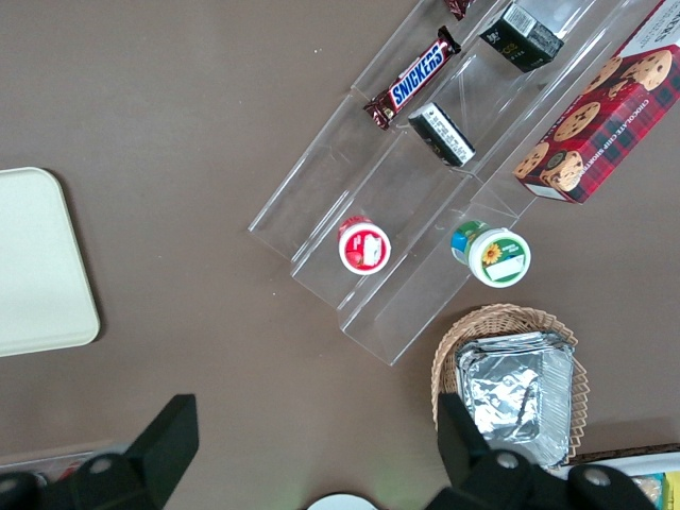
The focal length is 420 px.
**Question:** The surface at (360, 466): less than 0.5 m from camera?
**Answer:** no

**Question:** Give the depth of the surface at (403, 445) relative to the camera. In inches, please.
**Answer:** 27.0 in

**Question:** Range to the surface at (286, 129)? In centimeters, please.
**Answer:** 56.9 cm

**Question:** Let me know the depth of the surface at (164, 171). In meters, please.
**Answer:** 0.571 m

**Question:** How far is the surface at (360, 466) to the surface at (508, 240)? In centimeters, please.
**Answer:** 49.9 cm

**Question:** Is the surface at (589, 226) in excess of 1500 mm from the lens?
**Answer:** no

